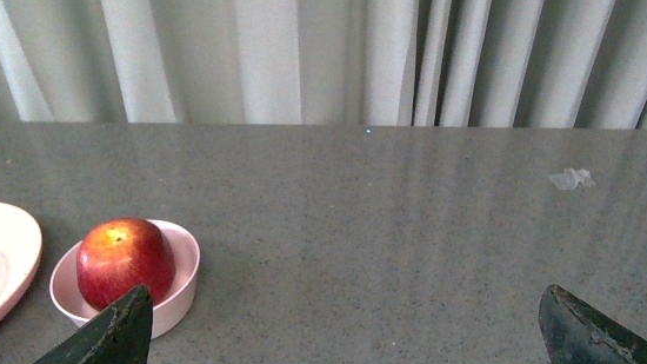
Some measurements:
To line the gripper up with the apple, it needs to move 0.15 m left.
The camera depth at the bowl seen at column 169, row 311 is 0.36 m.
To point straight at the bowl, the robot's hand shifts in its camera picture down.
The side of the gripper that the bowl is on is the left.
